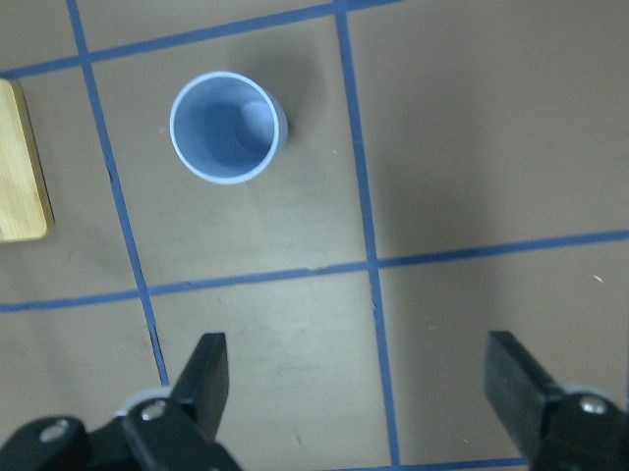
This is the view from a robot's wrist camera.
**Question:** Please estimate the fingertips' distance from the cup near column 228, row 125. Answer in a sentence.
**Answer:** Distance from the claw tips to the cup near column 228, row 125 is estimated at 30.5 centimeters.

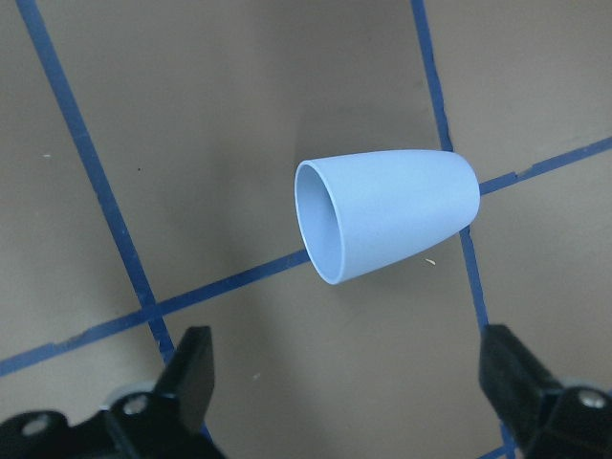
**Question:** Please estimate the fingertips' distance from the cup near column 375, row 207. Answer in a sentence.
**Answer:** Distance from the claw tips to the cup near column 375, row 207 is estimated at 10.6 centimeters.

